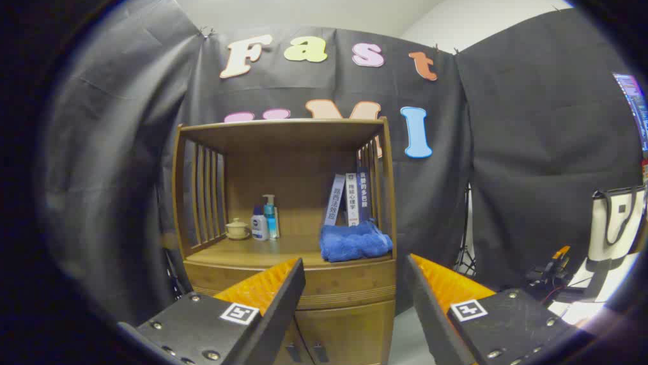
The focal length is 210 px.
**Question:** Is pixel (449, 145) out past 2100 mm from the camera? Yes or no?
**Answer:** No.

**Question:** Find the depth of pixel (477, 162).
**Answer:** Approximately 934 mm.

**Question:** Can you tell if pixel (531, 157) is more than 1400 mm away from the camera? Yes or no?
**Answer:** No.

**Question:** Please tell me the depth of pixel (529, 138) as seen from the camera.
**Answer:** Approximately 594 mm.

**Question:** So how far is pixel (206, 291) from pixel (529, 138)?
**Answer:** Approximately 1401 mm.

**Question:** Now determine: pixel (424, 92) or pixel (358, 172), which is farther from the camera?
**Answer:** Pixel (424, 92).

